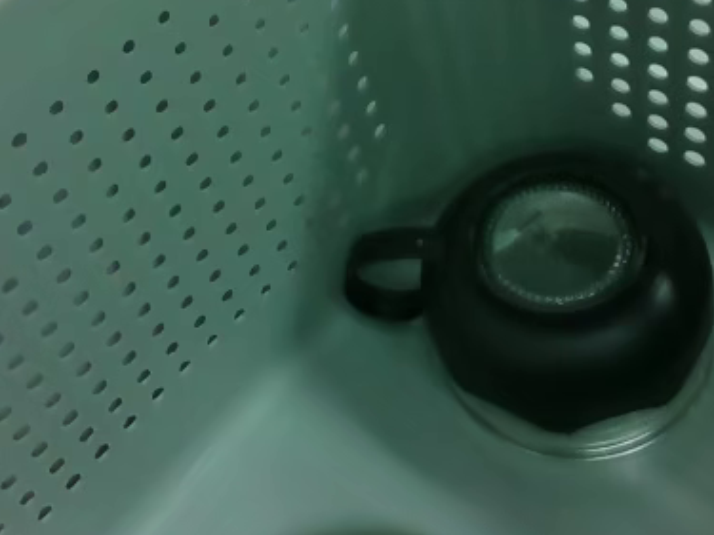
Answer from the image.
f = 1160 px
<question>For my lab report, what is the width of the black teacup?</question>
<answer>8cm</answer>
